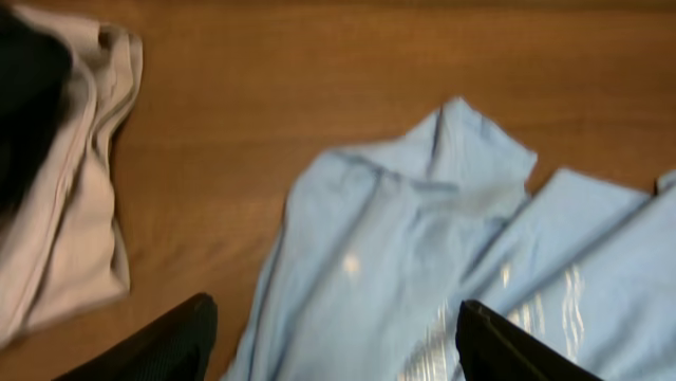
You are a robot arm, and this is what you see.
Operator: How far from the camera would you say the spot at (x=52, y=211) is?
Robot: The depth is 23.9 cm.
Operator: In this picture, how far from the camera is the spot at (x=205, y=230)?
Robot: The depth is 28.0 cm.
Operator: Straight-line distance, the spot at (x=56, y=72) to the spot at (x=157, y=240)?
Robot: About 13.3 cm apart.
Operator: From the camera, how far is the spot at (x=170, y=269)?
Robot: It's 26.6 cm away.
Operator: Compare the depth of the spot at (x=3, y=158) and the spot at (x=331, y=69); which is closer to the camera?
Robot: The spot at (x=3, y=158) is nearer.
Operator: The spot at (x=56, y=72) is how far from the camera?
Robot: About 22.0 cm.
